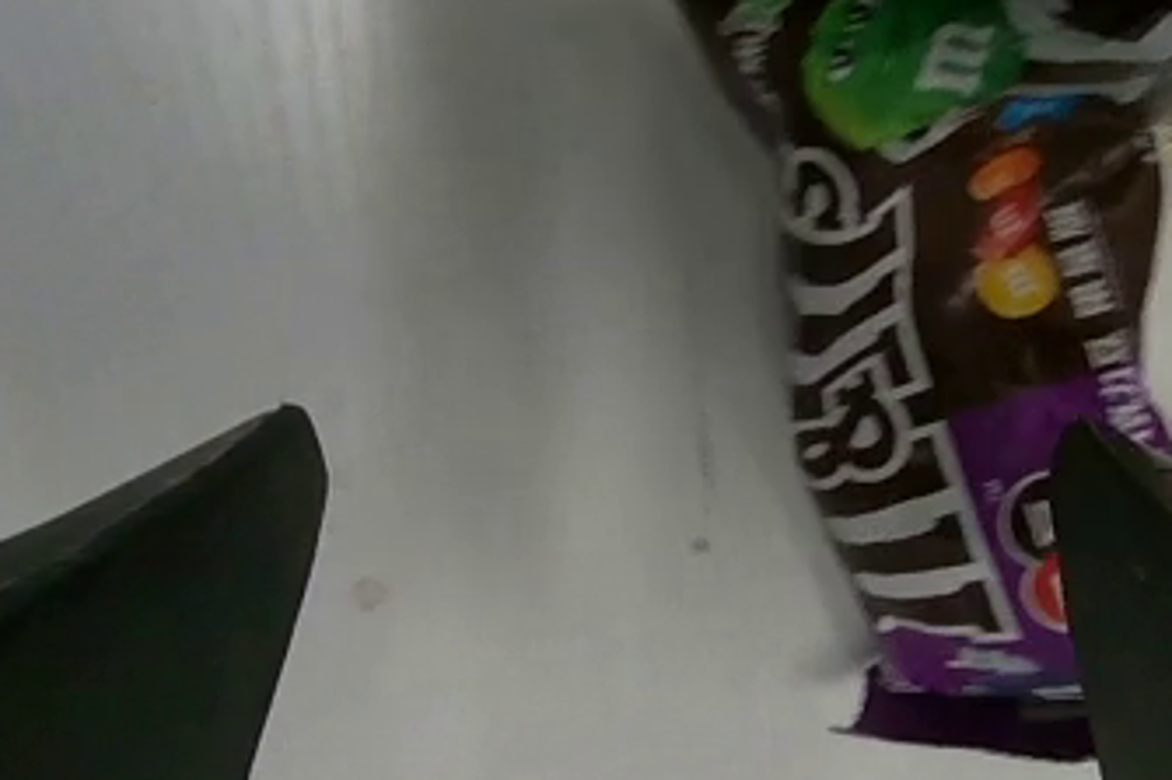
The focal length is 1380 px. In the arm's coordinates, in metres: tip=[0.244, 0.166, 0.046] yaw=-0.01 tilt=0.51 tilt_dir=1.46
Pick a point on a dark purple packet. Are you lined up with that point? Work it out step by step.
Dark purple packet: at (967, 313)
Spot straight below the gripper: (677, 320)
Gap right in the picture ≈ 0.032 m
Gap up in the picture ≈ 0.013 m
Picture right, in the arm's axes = (cos(yaw), sin(yaw)) = (cos(-0.01), sin(-0.01)) = (1.000, -0.010)
Picture up, in the arm's axes = (-sin(yaw), cos(yaw)) = (0.010, 1.000)
Move = gap right × picture right + gap up × picture up = 0.032 × (1.000, -0.010) + 0.013 × (0.010, 1.000) = (0.032, 0.013) m
New position = tip + move = (0.244, 0.166) + (0.032, 0.013) = (0.276, 0.179) m
Length of the move = √(0.032² + 0.013²) = 0.035 m
Lined up (within 0.02 m)? 0.035 ≥ 0.02, so no
